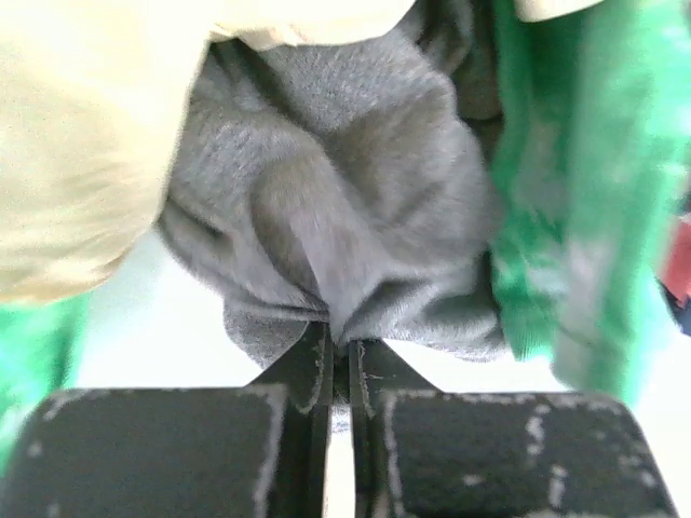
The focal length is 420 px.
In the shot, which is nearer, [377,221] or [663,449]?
[377,221]

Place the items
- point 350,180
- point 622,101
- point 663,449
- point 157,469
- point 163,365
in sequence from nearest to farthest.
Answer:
point 157,469
point 622,101
point 350,180
point 163,365
point 663,449

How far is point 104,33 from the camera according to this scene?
0.286 ft

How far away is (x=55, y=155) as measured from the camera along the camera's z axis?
0.314 feet

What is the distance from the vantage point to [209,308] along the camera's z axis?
0.664 ft

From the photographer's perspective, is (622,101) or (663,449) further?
(663,449)

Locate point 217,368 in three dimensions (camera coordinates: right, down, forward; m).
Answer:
(-0.064, 0.051, 0.204)

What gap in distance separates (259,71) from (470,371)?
0.191 m

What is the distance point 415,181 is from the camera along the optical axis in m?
0.117

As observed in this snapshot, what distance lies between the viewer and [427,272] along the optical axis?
4.60 inches

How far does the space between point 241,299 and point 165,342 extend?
9.7 centimetres

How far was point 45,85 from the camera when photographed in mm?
88

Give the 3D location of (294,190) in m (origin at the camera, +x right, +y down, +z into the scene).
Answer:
(-0.015, -0.019, 0.112)

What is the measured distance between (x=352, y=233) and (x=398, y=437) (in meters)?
0.081

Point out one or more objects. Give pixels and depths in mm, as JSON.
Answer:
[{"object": "grey cloth", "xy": [336, 194], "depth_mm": 113}]

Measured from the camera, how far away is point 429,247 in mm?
119

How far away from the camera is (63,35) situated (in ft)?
0.279

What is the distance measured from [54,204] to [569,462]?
11.5 cm
